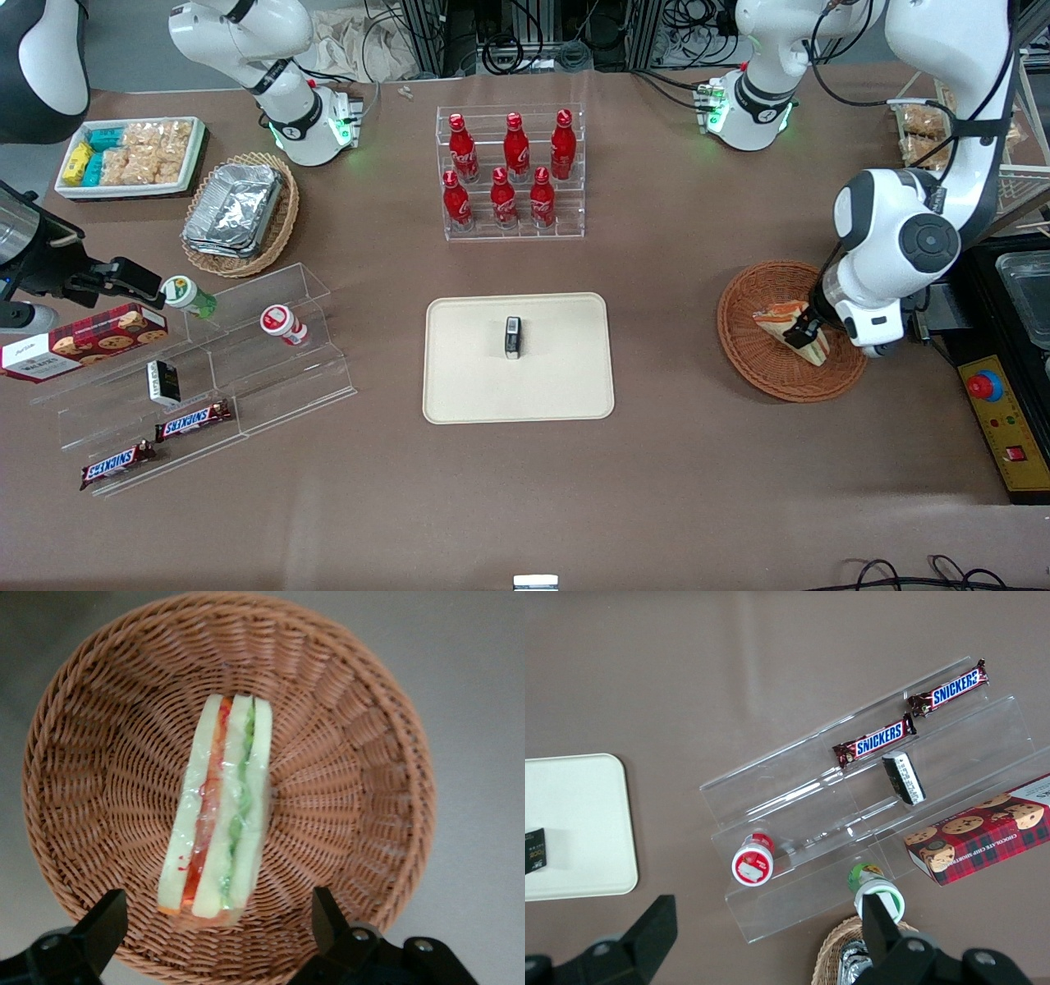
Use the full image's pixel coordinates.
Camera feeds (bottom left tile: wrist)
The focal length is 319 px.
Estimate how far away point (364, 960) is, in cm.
9.4
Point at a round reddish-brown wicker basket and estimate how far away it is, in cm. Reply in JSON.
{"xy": [344, 763], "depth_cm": 24.9}
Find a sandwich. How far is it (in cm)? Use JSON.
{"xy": [220, 806], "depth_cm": 18.1}
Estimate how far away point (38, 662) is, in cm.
26.7
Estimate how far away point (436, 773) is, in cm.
26.2
